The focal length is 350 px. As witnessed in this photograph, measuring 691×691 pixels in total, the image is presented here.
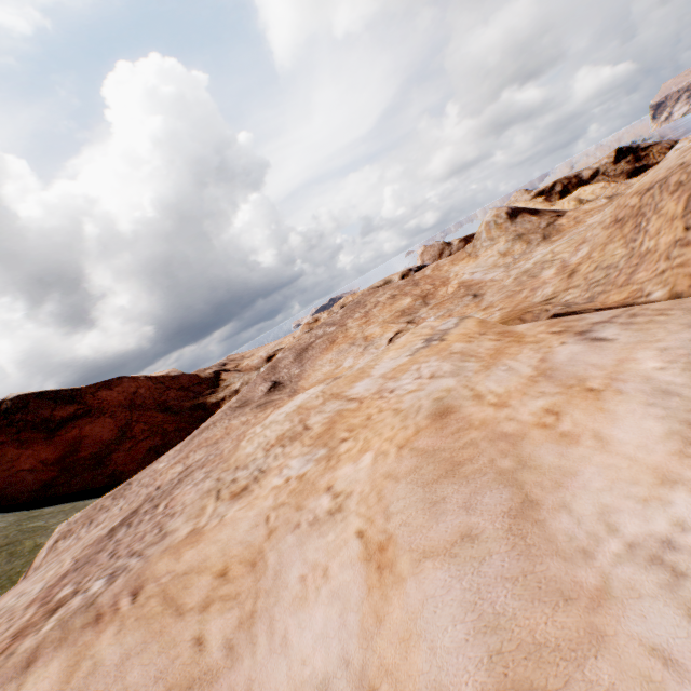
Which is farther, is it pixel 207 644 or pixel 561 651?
pixel 207 644

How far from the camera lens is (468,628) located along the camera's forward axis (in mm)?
2305

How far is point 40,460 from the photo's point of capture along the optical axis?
66.1ft

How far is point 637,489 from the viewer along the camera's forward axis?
2637 mm

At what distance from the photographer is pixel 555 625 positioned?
2.15m

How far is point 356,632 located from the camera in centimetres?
268

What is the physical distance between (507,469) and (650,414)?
135 cm

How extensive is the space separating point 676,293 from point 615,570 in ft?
17.7

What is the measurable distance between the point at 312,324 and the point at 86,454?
25516mm

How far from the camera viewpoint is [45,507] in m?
17.1

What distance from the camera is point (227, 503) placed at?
5.61 metres

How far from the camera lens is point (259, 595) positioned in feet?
11.5

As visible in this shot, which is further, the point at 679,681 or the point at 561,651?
the point at 561,651

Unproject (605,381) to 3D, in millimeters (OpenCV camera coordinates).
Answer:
(2896, 403, 3854)

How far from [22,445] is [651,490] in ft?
92.1

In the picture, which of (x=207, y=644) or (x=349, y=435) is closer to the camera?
(x=207, y=644)

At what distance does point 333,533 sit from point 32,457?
970 inches

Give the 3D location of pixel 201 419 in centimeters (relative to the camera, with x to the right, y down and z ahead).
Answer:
(-1113, 571, 2669)

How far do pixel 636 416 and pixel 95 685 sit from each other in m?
5.65

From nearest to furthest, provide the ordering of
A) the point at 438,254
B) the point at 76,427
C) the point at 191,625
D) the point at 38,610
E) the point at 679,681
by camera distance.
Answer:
1. the point at 679,681
2. the point at 191,625
3. the point at 38,610
4. the point at 76,427
5. the point at 438,254

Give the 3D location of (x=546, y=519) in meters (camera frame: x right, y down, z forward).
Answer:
(1.63, 1.41, 2.80)

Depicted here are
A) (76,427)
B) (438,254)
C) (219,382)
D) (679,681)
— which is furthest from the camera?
(438,254)

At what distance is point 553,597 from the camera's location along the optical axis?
2.30m
